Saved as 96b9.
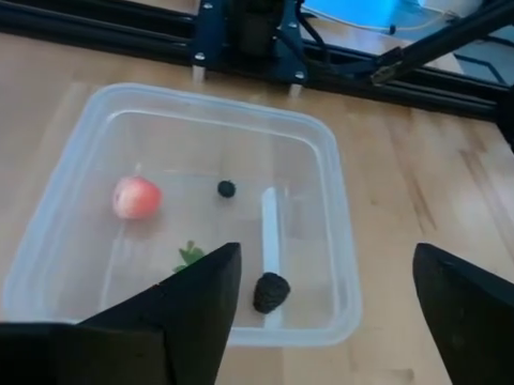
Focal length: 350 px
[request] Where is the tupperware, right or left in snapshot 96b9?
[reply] left
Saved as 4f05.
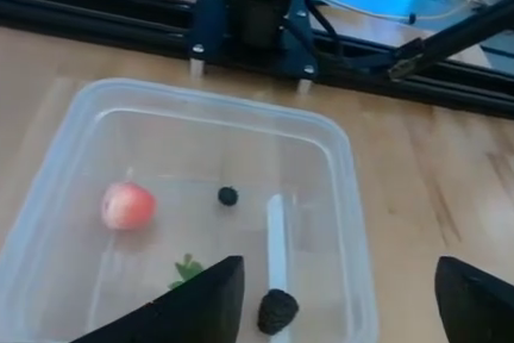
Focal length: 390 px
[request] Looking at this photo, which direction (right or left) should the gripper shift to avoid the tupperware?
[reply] right
